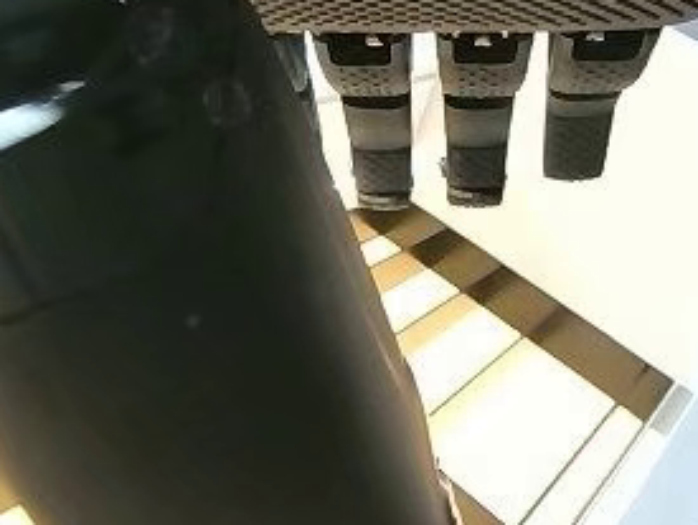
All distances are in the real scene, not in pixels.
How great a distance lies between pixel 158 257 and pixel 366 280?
2.1 cm

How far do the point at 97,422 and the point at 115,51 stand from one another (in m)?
0.027

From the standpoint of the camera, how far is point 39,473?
63mm

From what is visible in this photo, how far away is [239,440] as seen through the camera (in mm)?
62

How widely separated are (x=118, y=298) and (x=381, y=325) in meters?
0.025

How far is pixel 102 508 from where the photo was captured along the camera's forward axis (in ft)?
0.210

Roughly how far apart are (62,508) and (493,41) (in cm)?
10.8

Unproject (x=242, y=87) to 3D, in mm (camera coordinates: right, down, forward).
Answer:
(-8, -13, 59)

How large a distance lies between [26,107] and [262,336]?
2.3 cm

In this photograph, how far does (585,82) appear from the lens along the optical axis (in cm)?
14.1

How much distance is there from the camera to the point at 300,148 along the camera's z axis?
0.063 m

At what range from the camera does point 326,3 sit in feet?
0.302

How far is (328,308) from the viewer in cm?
6.4

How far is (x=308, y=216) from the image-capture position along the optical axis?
0.205 feet

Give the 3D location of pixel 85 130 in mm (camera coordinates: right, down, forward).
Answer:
(-18, -9, 53)

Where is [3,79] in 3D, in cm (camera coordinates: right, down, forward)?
(-2.4, -1.3, 5.6)

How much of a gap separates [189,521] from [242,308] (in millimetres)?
20

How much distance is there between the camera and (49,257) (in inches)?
2.15
